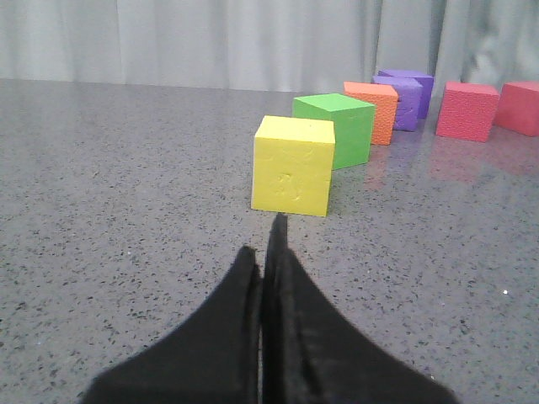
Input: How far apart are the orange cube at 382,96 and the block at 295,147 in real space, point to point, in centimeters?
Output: Roughly 21.4 cm.
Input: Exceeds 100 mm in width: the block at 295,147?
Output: no
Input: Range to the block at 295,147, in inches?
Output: Looks like 12.0 in.
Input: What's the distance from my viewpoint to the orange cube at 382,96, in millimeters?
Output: About 474 mm from the camera.
